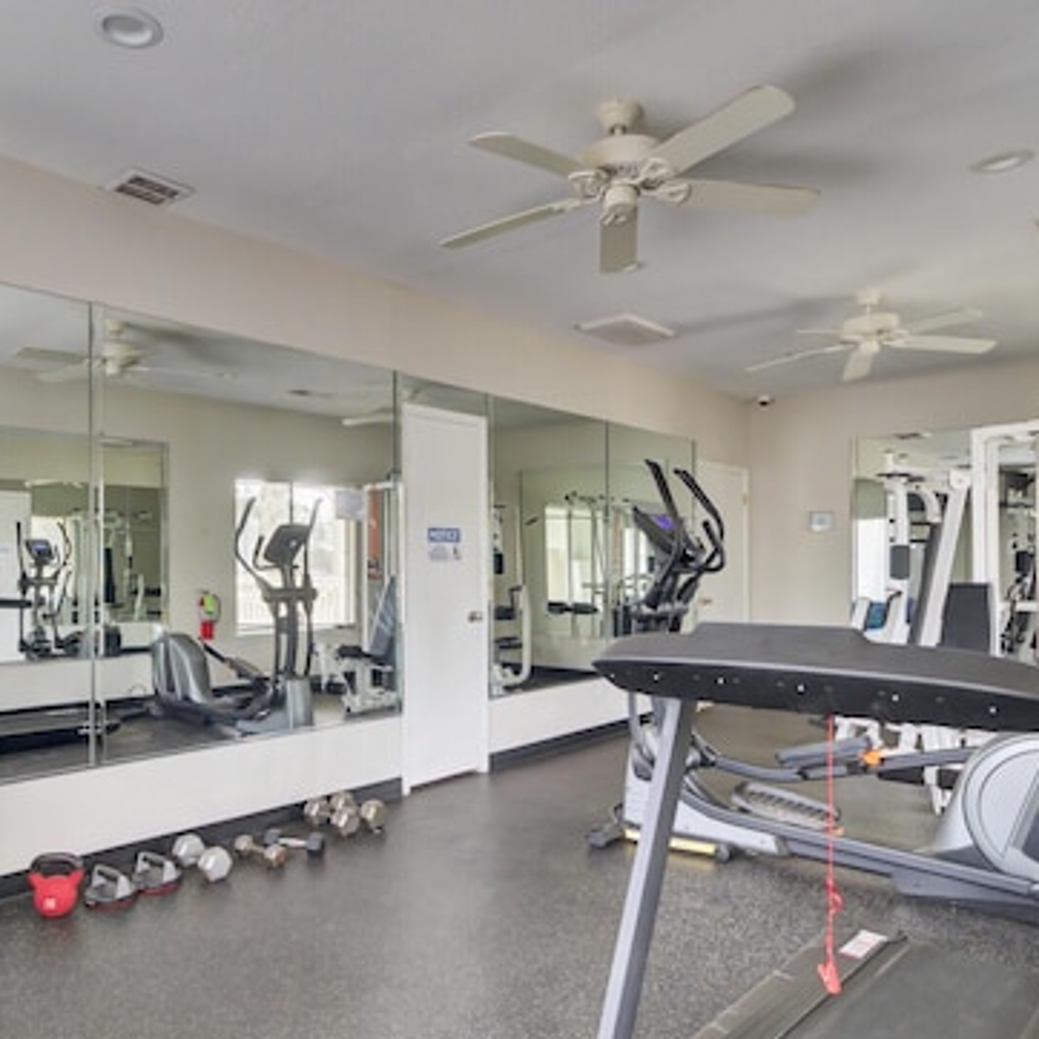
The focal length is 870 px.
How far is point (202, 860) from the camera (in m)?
3.81
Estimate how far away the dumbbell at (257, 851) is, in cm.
396.1
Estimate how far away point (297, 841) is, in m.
4.10
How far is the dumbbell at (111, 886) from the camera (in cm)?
346.1
